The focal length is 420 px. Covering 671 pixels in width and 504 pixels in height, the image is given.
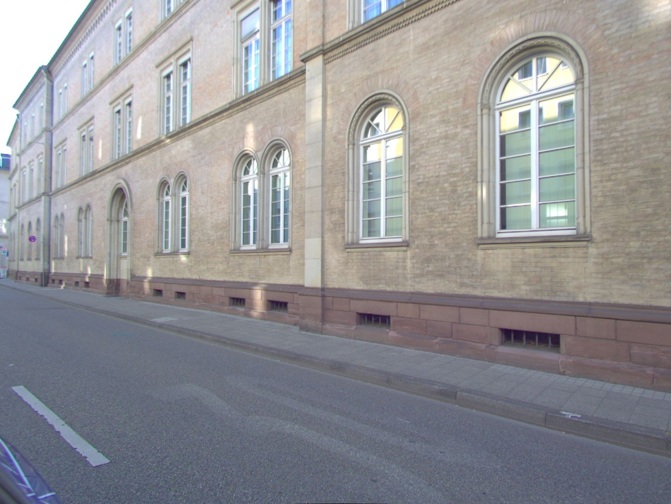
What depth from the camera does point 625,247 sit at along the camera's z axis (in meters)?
5.08

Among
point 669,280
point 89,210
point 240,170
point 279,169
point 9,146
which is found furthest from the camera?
point 9,146

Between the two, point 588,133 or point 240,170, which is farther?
point 240,170

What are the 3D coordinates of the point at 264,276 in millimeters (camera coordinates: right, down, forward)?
(-1838, 620, 10912)

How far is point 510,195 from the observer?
682cm

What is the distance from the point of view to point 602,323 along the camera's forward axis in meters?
5.16

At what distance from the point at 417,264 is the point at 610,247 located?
289 centimetres

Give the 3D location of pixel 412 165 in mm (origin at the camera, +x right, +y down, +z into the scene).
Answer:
(1346, -1483, 7326)

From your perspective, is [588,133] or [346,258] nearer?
[588,133]

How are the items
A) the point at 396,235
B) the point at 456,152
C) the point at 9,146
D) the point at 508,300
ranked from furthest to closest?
the point at 9,146, the point at 396,235, the point at 456,152, the point at 508,300

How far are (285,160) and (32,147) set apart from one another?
1175 inches

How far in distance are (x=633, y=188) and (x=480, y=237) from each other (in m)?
2.02

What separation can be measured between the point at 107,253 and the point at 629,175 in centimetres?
2029

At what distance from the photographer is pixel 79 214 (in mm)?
23464

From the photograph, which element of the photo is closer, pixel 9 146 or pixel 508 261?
pixel 508 261

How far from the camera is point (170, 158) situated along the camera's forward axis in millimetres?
15087

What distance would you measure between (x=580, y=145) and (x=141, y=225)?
52.0 ft

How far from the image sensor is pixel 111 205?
64.2ft

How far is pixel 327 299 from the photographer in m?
8.65

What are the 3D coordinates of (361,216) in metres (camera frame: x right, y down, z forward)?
(0.53, -0.68, 8.40)

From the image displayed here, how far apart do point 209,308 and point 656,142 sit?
11.2 metres

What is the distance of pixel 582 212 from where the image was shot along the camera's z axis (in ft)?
17.9

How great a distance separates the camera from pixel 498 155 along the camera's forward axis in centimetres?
644
